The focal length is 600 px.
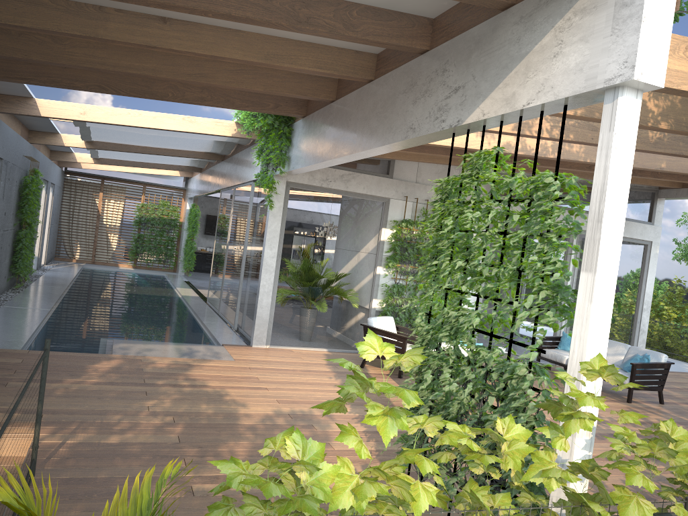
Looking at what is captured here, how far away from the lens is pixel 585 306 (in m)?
2.97

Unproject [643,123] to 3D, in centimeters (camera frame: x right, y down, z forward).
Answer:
(289, -130, 576)

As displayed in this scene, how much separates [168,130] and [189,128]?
33cm

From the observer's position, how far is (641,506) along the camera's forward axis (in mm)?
2226

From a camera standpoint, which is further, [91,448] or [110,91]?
[110,91]

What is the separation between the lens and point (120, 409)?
5490 mm

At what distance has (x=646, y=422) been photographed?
7658 mm

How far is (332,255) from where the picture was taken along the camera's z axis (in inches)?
384

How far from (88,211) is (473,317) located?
19.8 m

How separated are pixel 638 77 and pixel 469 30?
169 centimetres

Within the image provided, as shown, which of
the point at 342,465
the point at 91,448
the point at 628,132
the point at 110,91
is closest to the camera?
the point at 342,465

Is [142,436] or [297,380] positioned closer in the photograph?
[142,436]

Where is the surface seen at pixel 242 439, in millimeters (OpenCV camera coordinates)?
(-870, 1558, 5128)

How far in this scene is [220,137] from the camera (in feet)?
36.7

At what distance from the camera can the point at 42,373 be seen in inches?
150

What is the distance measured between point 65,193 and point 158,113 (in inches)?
494

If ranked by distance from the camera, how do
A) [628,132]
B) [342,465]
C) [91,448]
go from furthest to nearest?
[91,448], [628,132], [342,465]

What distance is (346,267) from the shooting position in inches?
388

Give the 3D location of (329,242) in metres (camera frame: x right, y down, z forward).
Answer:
(-0.24, -0.26, 9.73)

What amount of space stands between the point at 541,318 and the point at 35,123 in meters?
11.6

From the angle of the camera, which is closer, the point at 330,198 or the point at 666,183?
the point at 330,198

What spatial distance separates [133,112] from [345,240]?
4041 mm

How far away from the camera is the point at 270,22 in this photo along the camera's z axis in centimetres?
437
